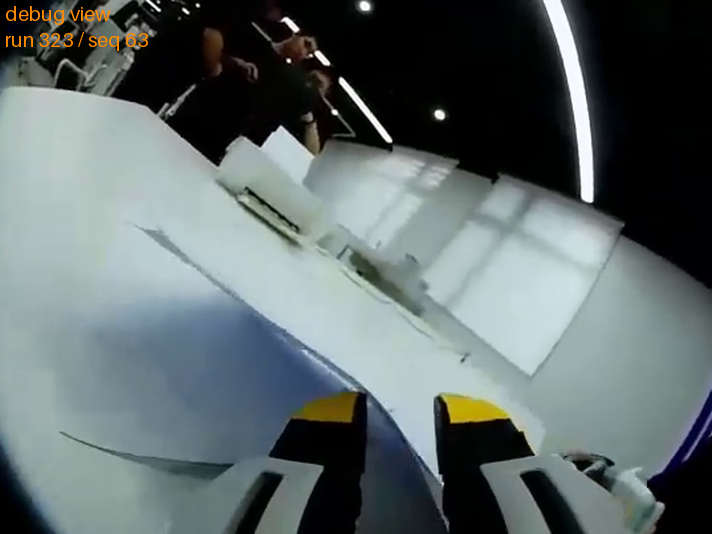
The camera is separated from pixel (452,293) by 2.8 m.
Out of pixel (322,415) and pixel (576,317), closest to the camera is pixel (322,415).
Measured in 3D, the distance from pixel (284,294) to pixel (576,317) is 2.5 m.
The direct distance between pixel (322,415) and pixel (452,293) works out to 2.9 m.
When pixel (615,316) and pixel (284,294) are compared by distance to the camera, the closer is pixel (284,294).
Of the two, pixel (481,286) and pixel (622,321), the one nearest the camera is pixel (622,321).
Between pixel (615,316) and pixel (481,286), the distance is 1.4 m.
